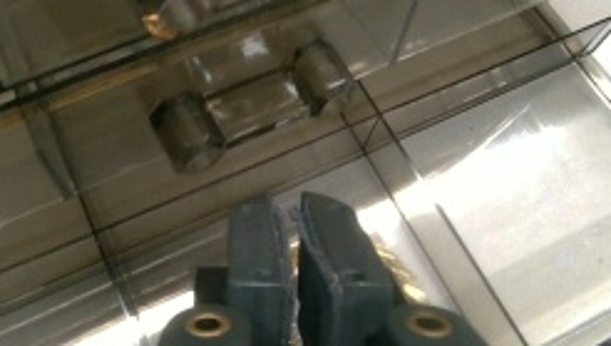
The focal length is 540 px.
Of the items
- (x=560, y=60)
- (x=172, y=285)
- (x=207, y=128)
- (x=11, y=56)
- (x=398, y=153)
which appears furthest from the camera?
(x=560, y=60)

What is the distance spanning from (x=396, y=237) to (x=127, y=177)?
2.83 inches

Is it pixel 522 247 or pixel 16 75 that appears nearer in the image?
pixel 16 75

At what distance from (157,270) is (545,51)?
133 millimetres

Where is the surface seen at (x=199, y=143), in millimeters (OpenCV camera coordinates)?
(-17, -5, 87)

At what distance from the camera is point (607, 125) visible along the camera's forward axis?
0.546ft

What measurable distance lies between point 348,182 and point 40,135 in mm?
86

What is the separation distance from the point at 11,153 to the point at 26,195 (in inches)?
0.47

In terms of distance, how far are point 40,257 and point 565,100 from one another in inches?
6.00

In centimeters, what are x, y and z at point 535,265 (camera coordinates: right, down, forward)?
(5.7, 2.3, 14.4)

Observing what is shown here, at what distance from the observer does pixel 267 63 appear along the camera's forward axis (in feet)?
0.315

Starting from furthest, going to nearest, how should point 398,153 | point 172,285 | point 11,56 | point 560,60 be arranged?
point 560,60, point 398,153, point 172,285, point 11,56

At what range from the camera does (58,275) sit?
12.5 cm

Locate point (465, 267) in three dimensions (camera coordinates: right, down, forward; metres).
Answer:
(0.040, 0.024, 0.141)

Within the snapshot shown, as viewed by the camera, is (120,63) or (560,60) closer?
(120,63)

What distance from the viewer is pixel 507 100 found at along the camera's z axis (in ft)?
0.547

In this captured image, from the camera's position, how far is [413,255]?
14.0cm

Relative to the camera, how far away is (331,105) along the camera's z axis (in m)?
0.098

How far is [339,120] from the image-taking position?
6.10 inches

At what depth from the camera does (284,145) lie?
0.149m

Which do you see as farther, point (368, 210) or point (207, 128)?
point (368, 210)

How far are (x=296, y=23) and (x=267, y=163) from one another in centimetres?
5.9

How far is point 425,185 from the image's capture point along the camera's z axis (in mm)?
150
